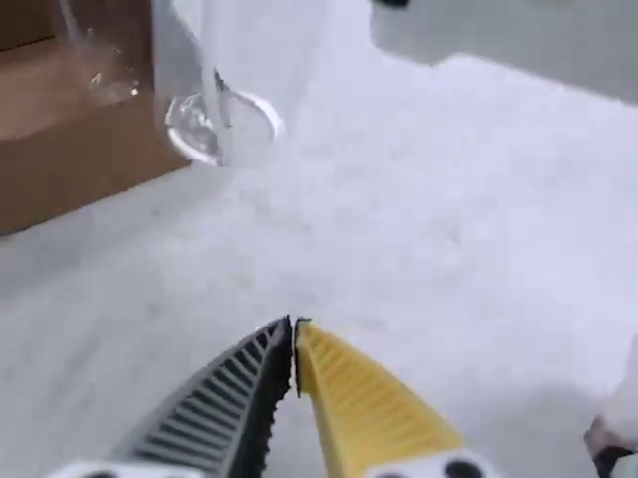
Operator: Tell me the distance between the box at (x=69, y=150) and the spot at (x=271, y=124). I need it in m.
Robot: 0.112
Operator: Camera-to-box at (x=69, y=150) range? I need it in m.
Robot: 0.210
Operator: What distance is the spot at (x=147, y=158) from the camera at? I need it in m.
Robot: 0.238
